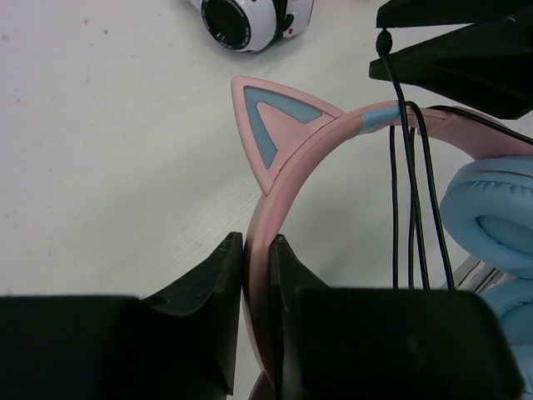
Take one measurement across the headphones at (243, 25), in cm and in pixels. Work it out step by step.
True size ≈ 12.3 cm
Endpoints: (205, 25), (307, 25)
Apparent size = 307 − 205 = 102 px
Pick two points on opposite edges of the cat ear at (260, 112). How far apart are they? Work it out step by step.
True size ≈ 3.9 cm
Endpoints: (231, 84), (298, 148)
Apparent size = √((298 − 231)² + (148 − 84)²) = 93 px
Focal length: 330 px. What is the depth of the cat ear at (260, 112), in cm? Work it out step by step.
Distance = focal length × true size ÷ apparent size = 330 × 3.9 ÷ 93 = 13.8 cm
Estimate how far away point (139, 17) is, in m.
0.406
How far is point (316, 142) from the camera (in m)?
0.140
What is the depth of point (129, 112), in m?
0.370
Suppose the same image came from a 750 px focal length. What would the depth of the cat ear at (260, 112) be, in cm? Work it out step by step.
Distance = focal length × true size ÷ apparent size = 750 × 3.9 ÷ 93 = 31.5 cm
